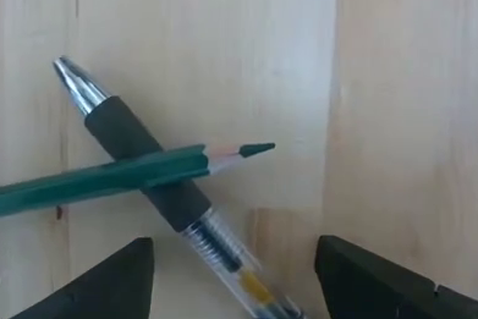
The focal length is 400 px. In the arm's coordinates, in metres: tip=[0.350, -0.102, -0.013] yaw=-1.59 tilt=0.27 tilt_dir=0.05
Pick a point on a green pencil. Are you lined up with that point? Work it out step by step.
Green pencil: pixel (40, 192)
Spot straight below the gripper: (237, 248)
Error right in the picture ≈ -0.050 m
Error up in the picture ≈ 0.016 m
Picture right, in the arm's axes = (cos(yaw), sin(yaw)) = (cos(-1.59), sin(-1.59)) = (-0.019, -1.000)
Picture up, in the arm's axes = (-sin(yaw), cos(yaw)) = (1.000, -0.019)
Move = error right * picture right + error up * picture up = -0.050 * (-0.019, -1.000) + 0.016 * (1.000, -0.019) = (0.017, 0.050) m
New position = tip + move = (0.350, -0.102) + (0.017, 0.050) = (0.367, -0.052) m
Distance to move = sqrt(0.017^2 + 0.050^2) = 0.053 m
Lined up (within 0.02 m)? 0.053 >= 0.02, so no
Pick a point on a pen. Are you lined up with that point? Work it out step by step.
Pen: pixel (175, 205)
Spot straight below the gripper: (237, 248)
Error right in the picture ≈ -0.016 m
Error up in the picture ≈ 0.013 m
Picture right, in the arm's axes = (cos(yaw), sin(yaw)) = (cos(-1.59), sin(-1.59)) = (-0.019, -1.000)
Picture up, in the arm's axes = (-sin(yaw), cos(yaw)) = (1.000, -0.019)
Move = error right * picture right + error up * picture up = -0.016 * (-0.019, -1.000) + 0.013 * (1.000, -0.019) = (0.013, 0.016) m
New position = tip + move = (0.350, -0.102) + (0.013, 0.016) = (0.363, -0.086) m
Distance to move = sqrt(0.013^2 + 0.016^2) = 0.021 m
Lined up (within 0.02 m)? 0.021 >= 0.02, so no
